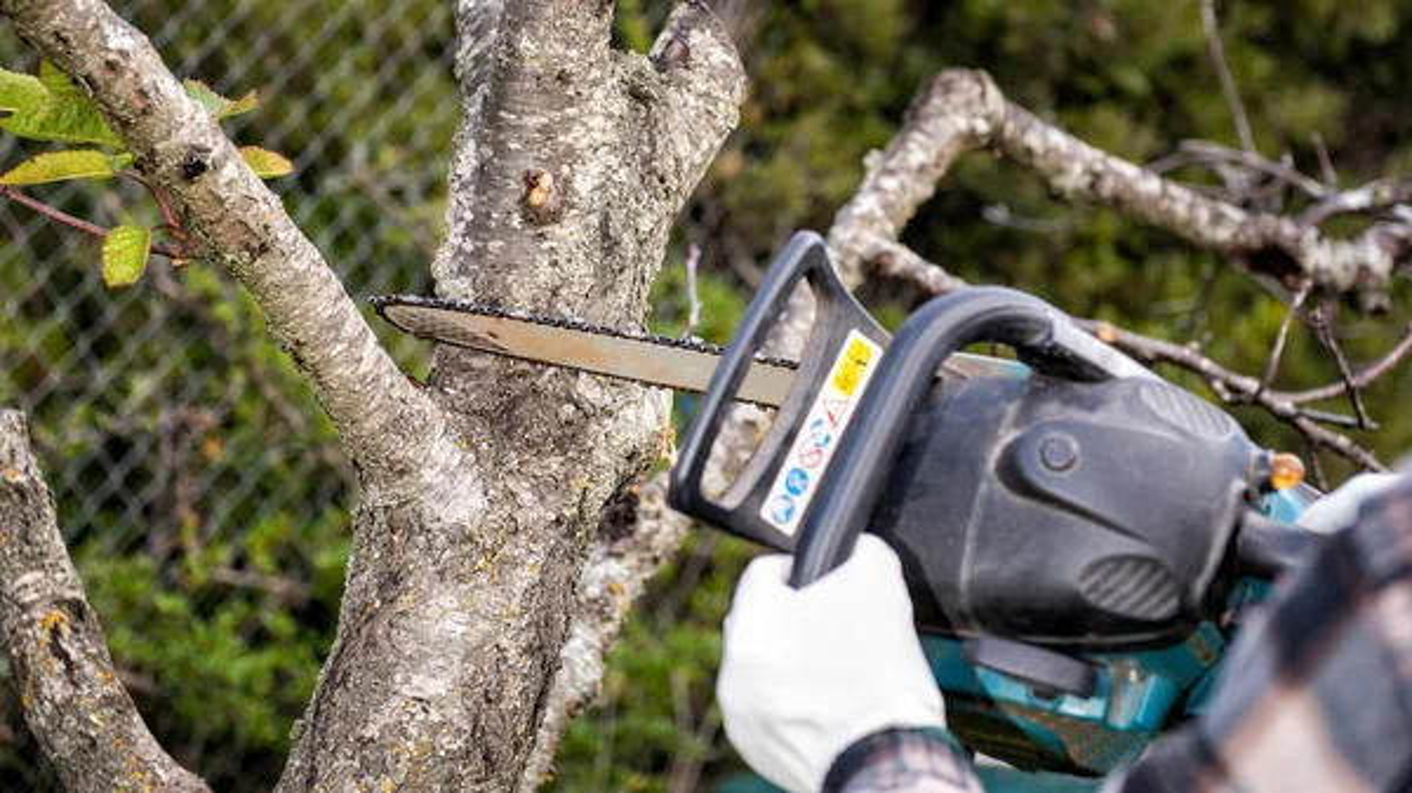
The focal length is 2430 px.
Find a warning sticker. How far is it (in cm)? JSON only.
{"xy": [820, 434], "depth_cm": 122.0}
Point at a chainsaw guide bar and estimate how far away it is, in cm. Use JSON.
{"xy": [613, 347], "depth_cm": 139.7}
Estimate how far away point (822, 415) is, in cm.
122.3
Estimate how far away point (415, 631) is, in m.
1.389
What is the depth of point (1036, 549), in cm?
116.7
